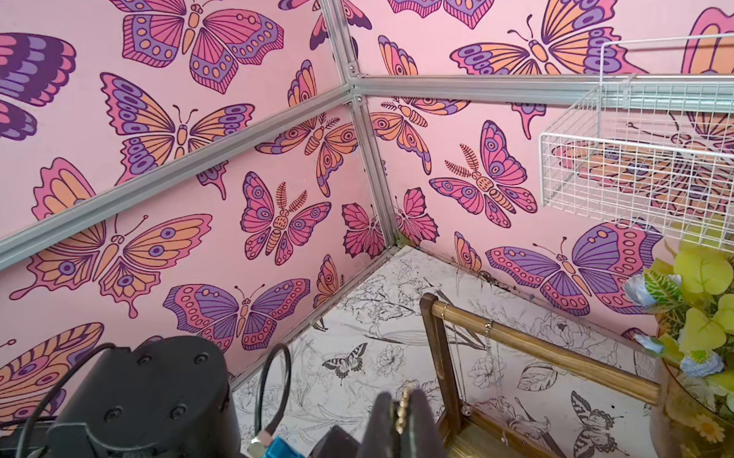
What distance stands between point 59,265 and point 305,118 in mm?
450

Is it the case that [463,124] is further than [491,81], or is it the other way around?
[463,124]

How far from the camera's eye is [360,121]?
2.771ft

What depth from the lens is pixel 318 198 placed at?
2.791 ft

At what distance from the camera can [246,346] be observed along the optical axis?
83.3cm

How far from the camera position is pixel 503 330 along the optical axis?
1.220ft

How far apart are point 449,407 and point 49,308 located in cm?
60.5

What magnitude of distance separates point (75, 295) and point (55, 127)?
0.781 ft

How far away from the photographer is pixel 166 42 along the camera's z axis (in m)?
0.599

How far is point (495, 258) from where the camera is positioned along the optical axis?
76.3 centimetres

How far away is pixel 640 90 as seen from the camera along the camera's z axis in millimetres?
386

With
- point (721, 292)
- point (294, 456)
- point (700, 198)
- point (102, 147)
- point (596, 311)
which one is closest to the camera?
point (294, 456)

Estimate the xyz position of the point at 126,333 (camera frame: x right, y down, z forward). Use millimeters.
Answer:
(-404, 162, 676)

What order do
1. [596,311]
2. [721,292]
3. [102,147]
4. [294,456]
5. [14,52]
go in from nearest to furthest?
[294,456] < [721,292] < [14,52] < [102,147] < [596,311]

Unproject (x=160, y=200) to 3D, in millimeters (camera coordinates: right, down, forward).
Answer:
(-345, -47, 654)

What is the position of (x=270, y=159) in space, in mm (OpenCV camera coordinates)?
(-191, -133, 754)

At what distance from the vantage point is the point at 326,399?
0.673m

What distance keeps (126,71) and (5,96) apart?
14.1 centimetres

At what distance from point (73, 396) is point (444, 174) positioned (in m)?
0.670

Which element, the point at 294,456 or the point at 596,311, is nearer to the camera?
the point at 294,456

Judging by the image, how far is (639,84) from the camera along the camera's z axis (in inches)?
14.99

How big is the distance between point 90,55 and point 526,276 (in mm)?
804

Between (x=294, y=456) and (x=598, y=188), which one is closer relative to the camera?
(x=294, y=456)
